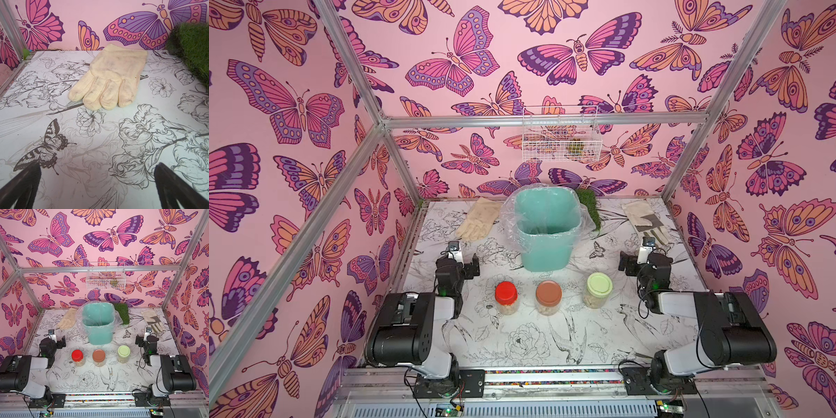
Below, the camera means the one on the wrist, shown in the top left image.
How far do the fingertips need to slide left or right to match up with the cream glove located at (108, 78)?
right 2.4cm
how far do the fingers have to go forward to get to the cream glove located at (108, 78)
21.3cm
